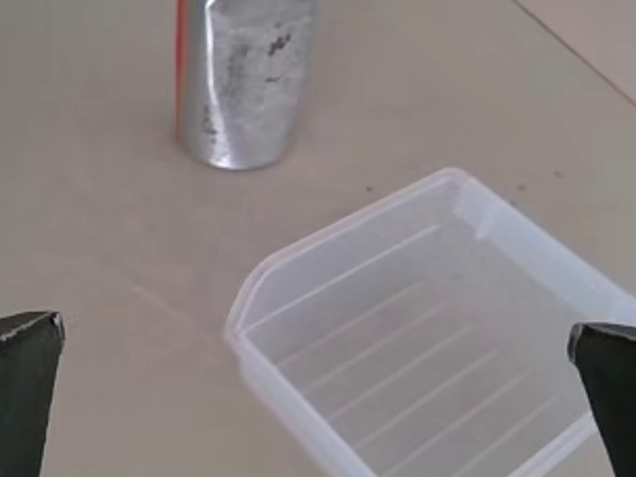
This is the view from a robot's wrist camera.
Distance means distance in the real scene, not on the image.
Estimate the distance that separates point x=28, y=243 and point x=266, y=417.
12 centimeters.

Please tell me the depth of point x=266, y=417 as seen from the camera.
27 centimeters.

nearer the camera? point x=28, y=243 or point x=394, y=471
Point x=394, y=471.

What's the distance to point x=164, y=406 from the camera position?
27 centimeters.

